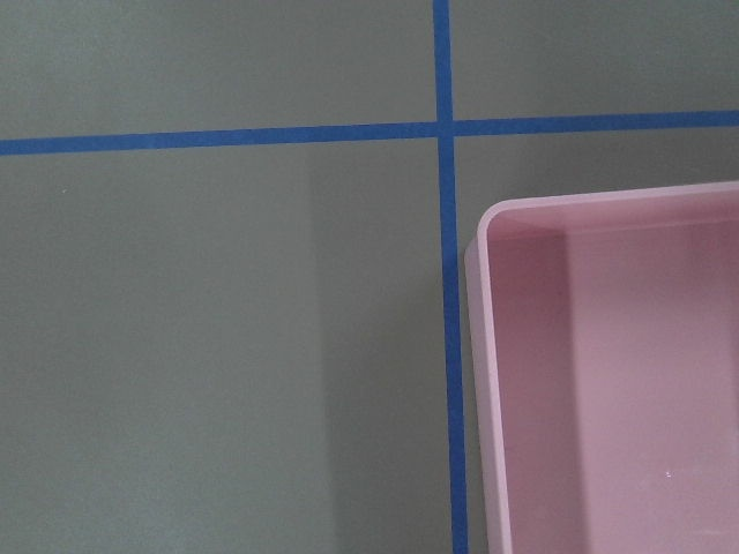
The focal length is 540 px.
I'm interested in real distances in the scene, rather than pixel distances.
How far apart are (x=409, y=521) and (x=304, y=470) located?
7.4cm

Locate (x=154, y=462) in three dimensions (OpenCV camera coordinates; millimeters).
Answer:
(-138, 117, 344)

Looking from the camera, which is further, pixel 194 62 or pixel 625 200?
pixel 194 62

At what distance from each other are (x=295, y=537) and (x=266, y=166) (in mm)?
237

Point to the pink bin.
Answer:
(485, 345)

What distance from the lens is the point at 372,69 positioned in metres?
0.34

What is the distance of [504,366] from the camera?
33.7 centimetres

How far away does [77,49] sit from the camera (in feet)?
1.14

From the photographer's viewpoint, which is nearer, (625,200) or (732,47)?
(625,200)

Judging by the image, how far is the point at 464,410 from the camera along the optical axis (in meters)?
0.34

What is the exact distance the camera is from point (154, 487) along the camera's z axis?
0.34 meters

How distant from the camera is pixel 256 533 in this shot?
0.34 meters

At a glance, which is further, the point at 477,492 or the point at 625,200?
the point at 477,492

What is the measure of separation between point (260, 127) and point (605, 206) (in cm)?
21.2

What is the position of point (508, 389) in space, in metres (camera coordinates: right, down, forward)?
(0.087, 0.069, 0.337)

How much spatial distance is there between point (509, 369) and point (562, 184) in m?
0.12

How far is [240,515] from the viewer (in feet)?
1.12

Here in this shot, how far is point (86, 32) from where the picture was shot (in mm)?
346
